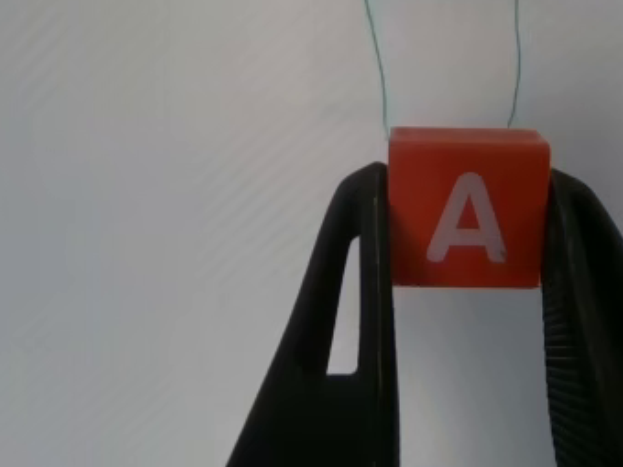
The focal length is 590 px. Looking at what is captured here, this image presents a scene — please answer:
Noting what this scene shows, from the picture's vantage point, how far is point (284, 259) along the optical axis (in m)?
0.213

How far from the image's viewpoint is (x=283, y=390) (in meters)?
0.077

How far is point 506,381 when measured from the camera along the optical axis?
0.697ft

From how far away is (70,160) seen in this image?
21.6cm

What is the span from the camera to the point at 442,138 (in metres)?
0.106

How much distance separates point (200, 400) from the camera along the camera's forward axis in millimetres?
234

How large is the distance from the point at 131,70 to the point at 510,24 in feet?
0.408

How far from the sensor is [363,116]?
195 mm

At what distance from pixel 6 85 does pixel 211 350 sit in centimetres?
11.3

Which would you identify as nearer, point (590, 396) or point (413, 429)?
point (590, 396)

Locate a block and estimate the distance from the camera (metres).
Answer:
[469, 207], 0.105 metres

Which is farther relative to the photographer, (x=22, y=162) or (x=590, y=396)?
(x=22, y=162)

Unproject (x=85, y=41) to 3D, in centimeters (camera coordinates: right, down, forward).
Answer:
(-7.2, -6.3, 20.3)

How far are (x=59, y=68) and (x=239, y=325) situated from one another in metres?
0.105

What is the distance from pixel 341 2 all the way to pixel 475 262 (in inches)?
4.45

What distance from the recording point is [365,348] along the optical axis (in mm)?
82

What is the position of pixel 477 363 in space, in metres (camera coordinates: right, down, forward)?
(0.061, 0.048, 0.213)

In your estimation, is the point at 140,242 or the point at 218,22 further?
the point at 140,242
